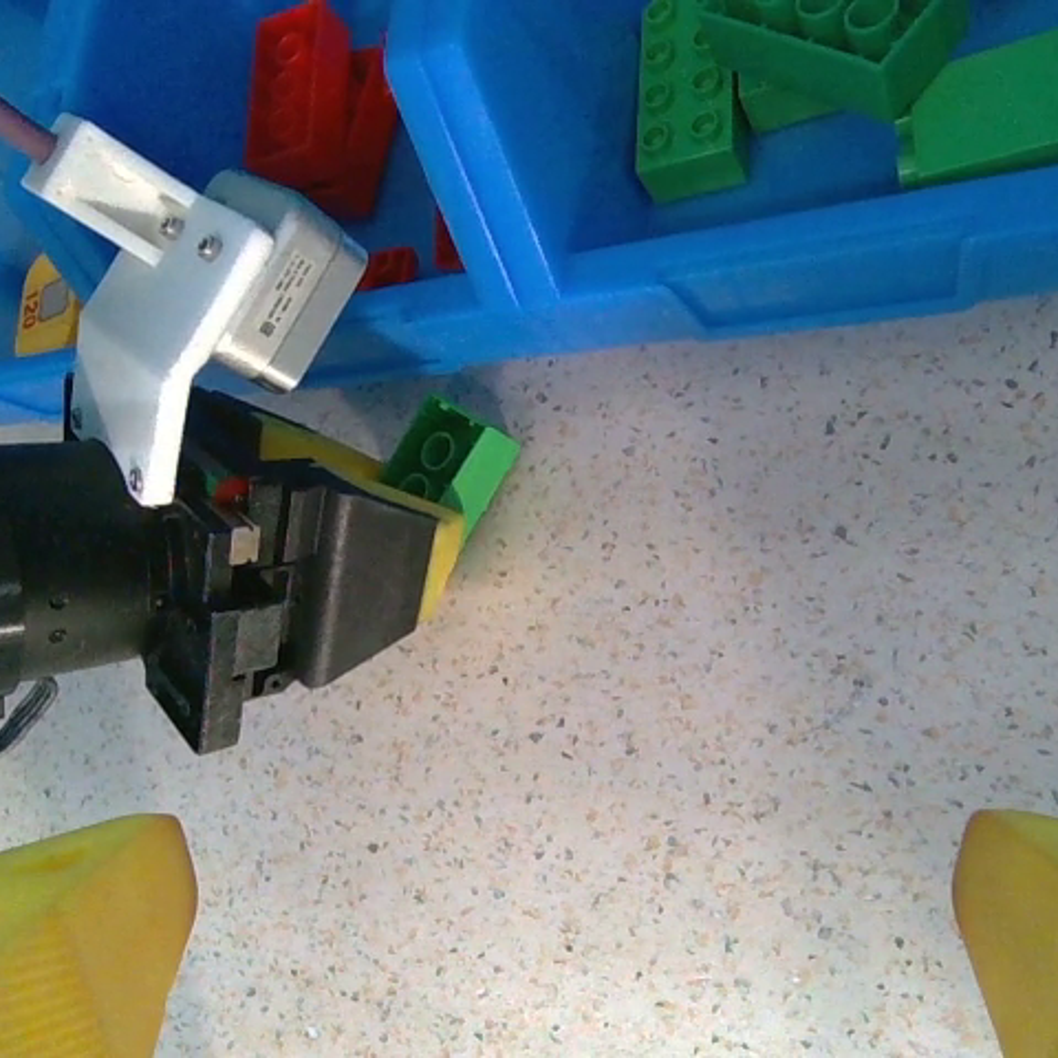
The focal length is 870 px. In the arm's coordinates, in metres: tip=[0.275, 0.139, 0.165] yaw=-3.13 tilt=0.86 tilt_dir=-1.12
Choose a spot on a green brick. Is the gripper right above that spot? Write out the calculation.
Green brick: pixel (1008, 109)
Going straight down, the gripper lands at: (834, 823)
Offset right in the picture ≈ 0.066 m
Offset up in the picture ≈ 0.167 m
Picture right, in the arm's axes = (cos(yaw), sin(yaw)) = (cos(-3.13), sin(-3.13)) = (-1.000, -0.012)
Picture up, in the arm's axes = (-sin(yaw), cos(yaw)) = (0.012, -1.000)
Move = offset right * picture right + offset up * picture up = 0.066 * (-1.000, -0.012) + 0.167 * (0.012, -1.000) = (-0.064, -0.168) m
Goal = tip + move = (0.275, 0.139) + (-0.064, -0.168) = (0.211, -0.029) m
Distance to move = sqrt((-0.064)^2 + (-0.168)^2) = 0.180 m
Lined up (within 0.02 m)? 0.180 >= 0.02, so no
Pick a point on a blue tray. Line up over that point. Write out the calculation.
Blue tray: pixel (514, 89)
Going straight down, the gripper lands at: (834, 823)
Offset right in the picture ≈ -0.041 m
Offset up in the picture ≈ 0.171 m
Picture right, in the arm's axes = (cos(yaw), sin(yaw)) = (cos(-3.13), sin(-3.13)) = (-1.000, -0.012)
Picture up, in the arm's axes = (-sin(yaw), cos(yaw)) = (0.012, -1.000)
Move = offset right * picture right + offset up * picture up = -0.041 * (-1.000, -0.012) + 0.171 * (0.012, -1.000) = (0.043, -0.171) m
Goal = tip + move = (0.275, 0.139) + (0.043, -0.171) = (0.318, -0.032) m
Distance to move = sqrt(0.043^2 + (-0.171)^2) = 0.176 m
Lined up already (within 0.02 m)? 0.176 >= 0.02, so no
